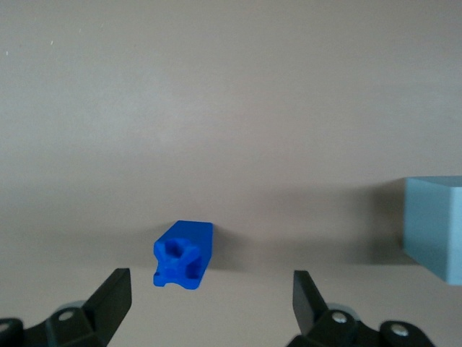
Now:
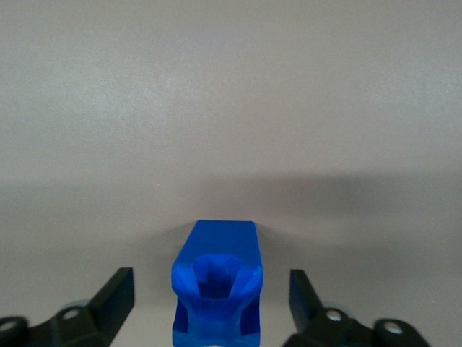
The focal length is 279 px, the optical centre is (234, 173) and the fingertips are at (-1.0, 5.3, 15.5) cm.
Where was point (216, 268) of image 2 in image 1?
[178, 246]
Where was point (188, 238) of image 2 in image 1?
[167, 230]
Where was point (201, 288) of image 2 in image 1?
[167, 254]
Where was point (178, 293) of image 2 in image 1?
[157, 256]
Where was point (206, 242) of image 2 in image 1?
[176, 232]
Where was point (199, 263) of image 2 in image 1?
[169, 243]
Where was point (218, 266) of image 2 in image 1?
[180, 245]
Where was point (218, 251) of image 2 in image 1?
[181, 237]
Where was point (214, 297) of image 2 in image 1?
[173, 258]
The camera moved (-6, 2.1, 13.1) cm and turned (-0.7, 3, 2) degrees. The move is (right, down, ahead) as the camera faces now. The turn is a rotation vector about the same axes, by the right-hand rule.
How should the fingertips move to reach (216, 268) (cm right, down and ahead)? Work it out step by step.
In image 1: (178, 246)
Lens distortion: small
Corrected for the turn = (178, 246) rotated by (0.7, -3, -2) degrees = (165, 245)
Parallax in x = 165 - 216 = -51 px
Pixels from centre = 165 - 234 = -69 px
Depth = (focal length * move right - pixels from centre * move ahead) / parallax = (279 * (-6) - (-69) * 13.1) / (-51) = (-1674 - (-903.9)) / (-51) = -770.1 / (-51) = 15.1 cm
Right of the camera = (x - centre x) * depth / focal length = (216 - 234) * 15.1 / 279 = -1.0 cm
Down from the camera = (y - centre y) * depth / focal length = (268 - 173) * 15.1 / 279 = 5.1 cm
From the fingertips = (right, down, depth) - fingertips = (-1.0, 5.1, 15.1) - (-1.0, 5.3, 15.5) = (0.0, -0.2, -0.4) cm
Would closing now pinch that exact spot? yes
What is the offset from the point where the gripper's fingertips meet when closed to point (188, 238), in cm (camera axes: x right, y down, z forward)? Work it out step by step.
In image 1: (167, 230)
Lens distortion: small
Corrected for the turn = (167, 230) rotated by (0.7, -3, -2) degrees = (154, 230)
Parallax in x = 154 - 188 = -34 px
Pixels from centre = 154 - 234 = -80 px
Depth = (focal length * move right - pixels from centre * move ahead) / parallax = (279 * (-6) - (-80) * 13.1) / (-34) = (-1674 - (-1048)) / (-34) = -626 / (-34) = 18.4 cm
Right of the camera = (x - centre x) * depth / focal length = (188 - 234) * 18.4 / 279 = -3.0 cm
Down from the camera = (y - centre y) * depth / focal length = (238 - 173) * 18.4 / 279 = 4.3 cm
From the fingertips = (right, down, depth) - fingertips = (-3.0, 4.3, 18.4) - (-1.0, 5.3, 15.5) = (-2.0, -1.0, 2.9) cm
Would closing now pinch that exact spot? no
